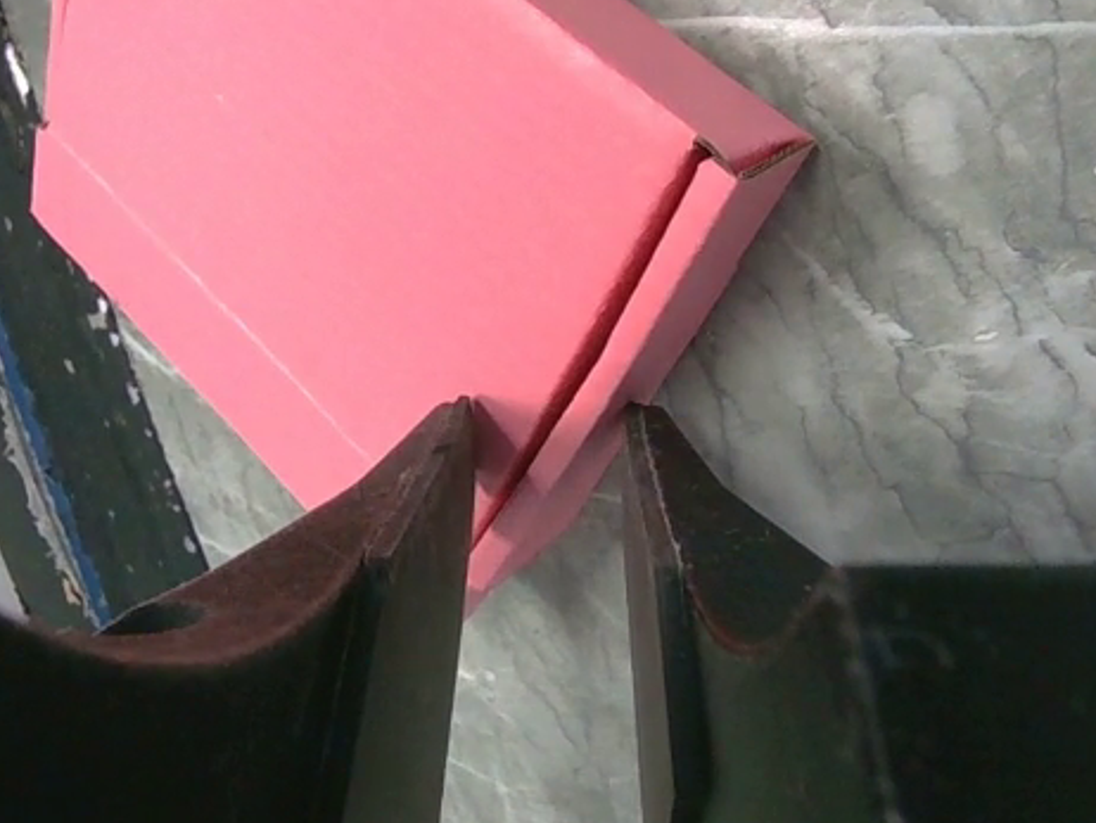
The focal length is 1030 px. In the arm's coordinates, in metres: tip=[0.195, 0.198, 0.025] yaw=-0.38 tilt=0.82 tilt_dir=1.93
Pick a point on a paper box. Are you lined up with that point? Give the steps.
Paper box: at (409, 183)
Where the gripper would land if lowered vertically: (553, 427)
Gap right in the picture ~ -0.019 m
Gap up in the picture ~ 0.035 m
Picture right, in the arm's axes = (cos(yaw), sin(yaw)) = (cos(-0.38), sin(-0.38)) = (0.929, -0.371)
Picture up, in the arm's axes = (-sin(yaw), cos(yaw)) = (0.371, 0.929)
Move = gap right * picture right + gap up * picture up = -0.019 * (0.929, -0.371) + 0.035 * (0.371, 0.929) = (-0.005, 0.040) m
New position = tip + move = (0.195, 0.198) + (-0.005, 0.040) = (0.190, 0.238) m
Distance to move = sqrt((-0.005)**2 + 0.040**2) = 0.040 m
Lined up (within 0.02 m)? 0.040 >= 0.02, so no
